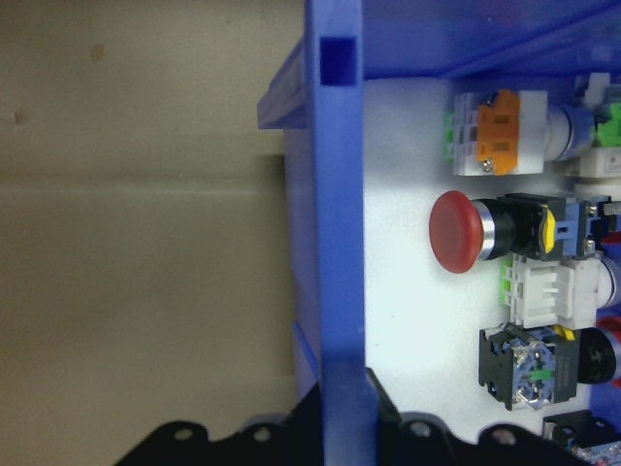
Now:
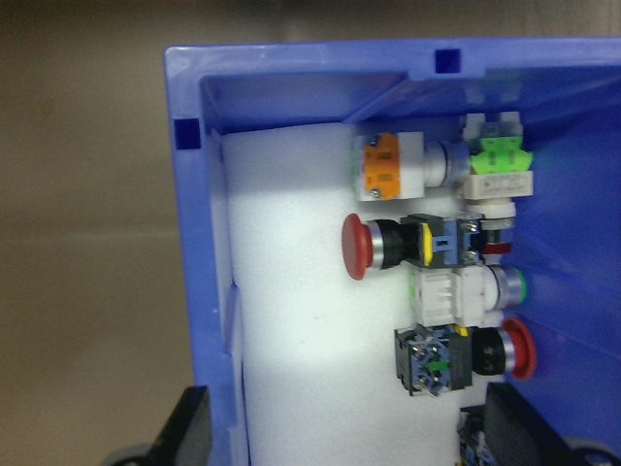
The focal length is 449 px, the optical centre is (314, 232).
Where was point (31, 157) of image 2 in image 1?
[75, 103]
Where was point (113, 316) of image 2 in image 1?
[151, 280]
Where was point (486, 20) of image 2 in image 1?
out of view
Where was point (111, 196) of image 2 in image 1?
[157, 150]
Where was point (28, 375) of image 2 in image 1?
[58, 338]
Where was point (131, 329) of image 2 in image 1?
[169, 294]
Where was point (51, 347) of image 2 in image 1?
[84, 309]
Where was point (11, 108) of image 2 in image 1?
[57, 49]
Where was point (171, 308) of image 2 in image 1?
[212, 274]
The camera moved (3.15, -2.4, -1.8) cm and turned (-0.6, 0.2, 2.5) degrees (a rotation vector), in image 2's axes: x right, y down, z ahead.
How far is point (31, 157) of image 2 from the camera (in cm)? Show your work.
In image 1: (75, 103)
Lens distortion: small
Corrected for the turn = (75, 103) rotated by (0.6, -0.2, -2.5) degrees = (67, 108)
Disparity in y = 108 − 157 = -49 px
Pixels from centre = 108 − 232 = -124 px
Depth = (focal length × move down − pixels from centre × move ahead) / disparity = (449 × (-2.4) − (-124) × (-1.8)) / (-49) = (-1077.6 − 223.2) / (-49) = -1300.8 / (-49) = 26.5 cm
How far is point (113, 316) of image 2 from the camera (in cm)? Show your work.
In image 1: (151, 280)
Lens distortion: small
Corrected for the turn = (151, 280) rotated by (0.6, -0.2, -2.5) degrees = (152, 282)
Disparity in x = 152 − 113 = 39 px
Pixels from centre = 152 − 314 = -162 px
Depth = (focal length × move right − pixels from centre × move ahead) / disparity = (449 × 3.15 − (-162) × (-1.8)) / 39 = (1414.35 − 291.6) / 39 = 1122.75 / 39 = 28.8 cm
